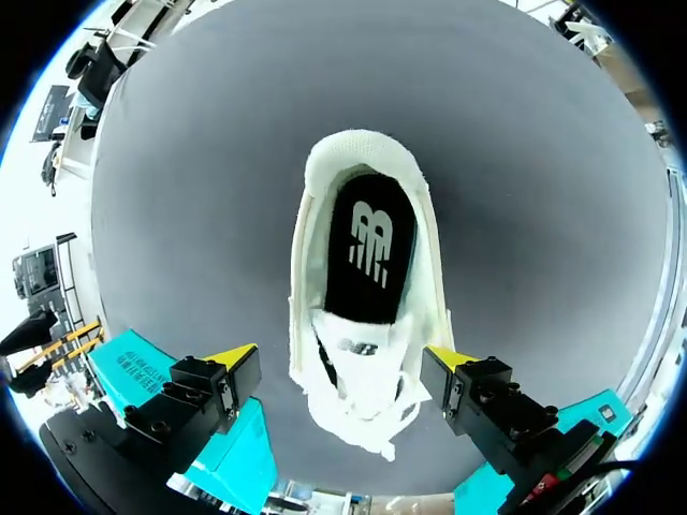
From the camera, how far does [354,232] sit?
0.158 m

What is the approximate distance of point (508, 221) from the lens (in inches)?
6.63

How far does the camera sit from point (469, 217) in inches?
6.91

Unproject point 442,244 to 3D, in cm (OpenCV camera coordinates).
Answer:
(8.9, -1.6, 18.5)

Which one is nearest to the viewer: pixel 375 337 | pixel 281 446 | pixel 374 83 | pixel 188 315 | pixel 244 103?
pixel 375 337

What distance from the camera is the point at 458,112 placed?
15.5cm

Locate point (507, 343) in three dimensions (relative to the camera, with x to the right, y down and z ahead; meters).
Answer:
(0.184, 0.090, 0.192)

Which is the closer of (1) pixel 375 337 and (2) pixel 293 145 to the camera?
(1) pixel 375 337

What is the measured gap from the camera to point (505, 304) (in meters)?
0.185

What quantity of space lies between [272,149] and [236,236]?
96 millimetres

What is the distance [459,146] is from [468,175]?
0.028m

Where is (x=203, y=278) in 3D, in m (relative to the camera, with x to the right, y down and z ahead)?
(-0.169, 0.019, 0.241)

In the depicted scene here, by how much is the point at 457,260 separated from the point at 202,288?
0.940ft

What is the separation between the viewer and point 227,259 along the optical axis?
0.228 metres

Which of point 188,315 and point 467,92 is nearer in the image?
point 467,92

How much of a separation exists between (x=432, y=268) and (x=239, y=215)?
0.619 feet

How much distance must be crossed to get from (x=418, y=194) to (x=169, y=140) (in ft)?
1.082

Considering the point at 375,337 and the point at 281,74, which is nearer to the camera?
the point at 375,337

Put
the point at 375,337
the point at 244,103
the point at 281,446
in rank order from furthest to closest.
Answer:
1. the point at 281,446
2. the point at 244,103
3. the point at 375,337

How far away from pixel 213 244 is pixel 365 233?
0.582 feet

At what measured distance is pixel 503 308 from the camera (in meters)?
0.186

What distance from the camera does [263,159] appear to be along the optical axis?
19.7 centimetres

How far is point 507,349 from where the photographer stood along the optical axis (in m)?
0.193
